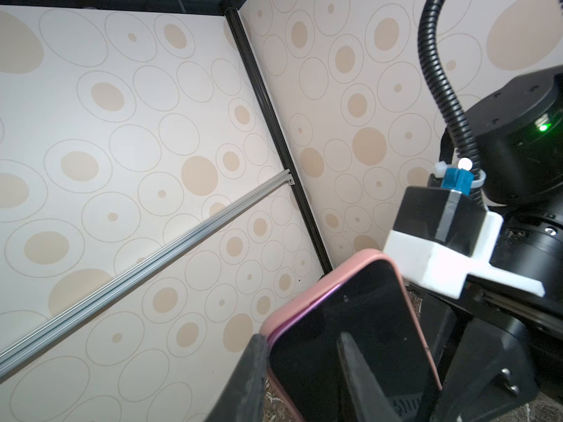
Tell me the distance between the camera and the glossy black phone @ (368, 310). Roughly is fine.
around 4 inches
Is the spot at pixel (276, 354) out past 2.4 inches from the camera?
yes
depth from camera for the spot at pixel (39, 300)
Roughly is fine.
around 19 inches
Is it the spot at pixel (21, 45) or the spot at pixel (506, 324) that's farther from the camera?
the spot at pixel (21, 45)
